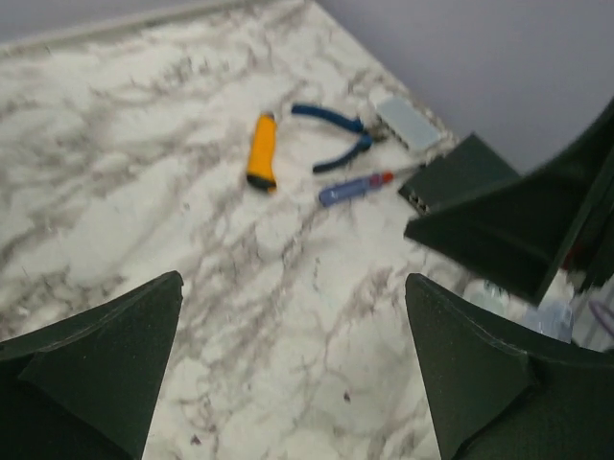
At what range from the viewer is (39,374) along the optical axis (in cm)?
7.2

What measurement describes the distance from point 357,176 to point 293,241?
0.149 meters

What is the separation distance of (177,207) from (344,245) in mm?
207

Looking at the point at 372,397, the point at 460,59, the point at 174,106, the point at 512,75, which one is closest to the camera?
the point at 372,397

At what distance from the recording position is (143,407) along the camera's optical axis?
0.115 metres

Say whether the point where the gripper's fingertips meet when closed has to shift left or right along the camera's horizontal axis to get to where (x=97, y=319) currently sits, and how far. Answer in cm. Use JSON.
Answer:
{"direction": "left", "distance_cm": 4.8}

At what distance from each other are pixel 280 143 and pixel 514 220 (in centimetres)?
38.8

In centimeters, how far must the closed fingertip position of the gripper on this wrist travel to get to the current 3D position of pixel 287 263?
29.4

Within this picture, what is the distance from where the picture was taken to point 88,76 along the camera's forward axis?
0.486 metres

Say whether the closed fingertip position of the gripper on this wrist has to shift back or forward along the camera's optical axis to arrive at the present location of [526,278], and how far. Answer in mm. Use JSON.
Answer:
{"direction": "forward", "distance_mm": 36}

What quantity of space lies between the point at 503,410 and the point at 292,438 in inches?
12.95

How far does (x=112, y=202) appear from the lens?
1.359 feet

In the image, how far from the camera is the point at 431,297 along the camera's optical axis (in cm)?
11.8

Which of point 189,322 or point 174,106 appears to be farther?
point 174,106

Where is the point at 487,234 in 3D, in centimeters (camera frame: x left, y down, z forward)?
(-9.2, 0.0, 19.5)

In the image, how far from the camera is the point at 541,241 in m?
0.180

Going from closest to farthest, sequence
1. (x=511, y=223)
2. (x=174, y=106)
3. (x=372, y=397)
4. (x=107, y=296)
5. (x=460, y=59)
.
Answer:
(x=511, y=223), (x=107, y=296), (x=372, y=397), (x=174, y=106), (x=460, y=59)

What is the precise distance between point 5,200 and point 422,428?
1.628 feet

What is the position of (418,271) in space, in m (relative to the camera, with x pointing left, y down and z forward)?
(-0.142, 0.048, 0.491)

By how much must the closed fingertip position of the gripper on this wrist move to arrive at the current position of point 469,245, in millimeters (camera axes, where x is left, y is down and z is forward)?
(-93, -13, 53)

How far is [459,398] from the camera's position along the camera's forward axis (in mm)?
97

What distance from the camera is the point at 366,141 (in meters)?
0.547

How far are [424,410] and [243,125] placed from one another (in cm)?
42.4

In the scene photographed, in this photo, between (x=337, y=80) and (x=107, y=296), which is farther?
(x=337, y=80)

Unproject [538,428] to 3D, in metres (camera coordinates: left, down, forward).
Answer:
(-0.040, 0.034, 0.064)

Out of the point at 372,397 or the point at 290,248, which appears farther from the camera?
the point at 290,248

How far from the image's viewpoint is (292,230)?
18.28 inches
